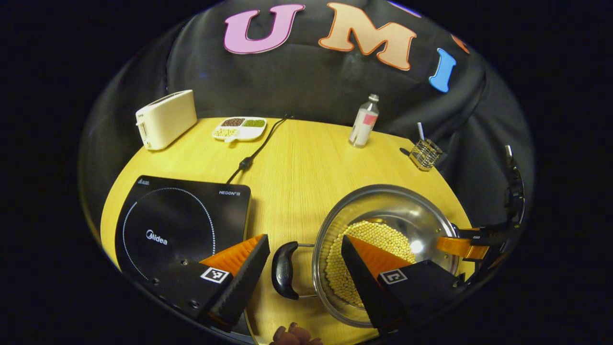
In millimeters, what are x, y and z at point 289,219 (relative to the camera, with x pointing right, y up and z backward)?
(-28, -80, -238)

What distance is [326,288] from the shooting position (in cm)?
13.7

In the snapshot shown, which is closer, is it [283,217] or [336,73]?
[283,217]

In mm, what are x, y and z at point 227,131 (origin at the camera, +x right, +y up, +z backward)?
(-242, 155, -404)

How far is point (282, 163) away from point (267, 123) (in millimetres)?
247

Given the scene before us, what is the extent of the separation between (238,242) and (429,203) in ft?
0.980

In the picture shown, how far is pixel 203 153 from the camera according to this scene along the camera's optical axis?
33.3cm

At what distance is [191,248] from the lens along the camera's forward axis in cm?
12.6

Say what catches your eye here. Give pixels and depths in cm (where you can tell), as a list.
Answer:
- table [297,158]: 36.3 cm
- induction cooktop [177,220]
- pot [383,239]: 20.4 cm

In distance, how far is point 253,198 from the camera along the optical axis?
25.9 cm

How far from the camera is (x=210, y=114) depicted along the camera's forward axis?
52.2 cm

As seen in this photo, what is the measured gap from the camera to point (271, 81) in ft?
1.429

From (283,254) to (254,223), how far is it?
10.6cm

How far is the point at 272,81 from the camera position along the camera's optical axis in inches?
17.14

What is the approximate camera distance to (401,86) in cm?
39.7

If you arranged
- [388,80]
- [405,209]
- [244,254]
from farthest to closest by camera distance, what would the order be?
[388,80] → [405,209] → [244,254]

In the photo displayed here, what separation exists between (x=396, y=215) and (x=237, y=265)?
0.249 m

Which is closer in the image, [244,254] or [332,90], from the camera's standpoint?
[244,254]
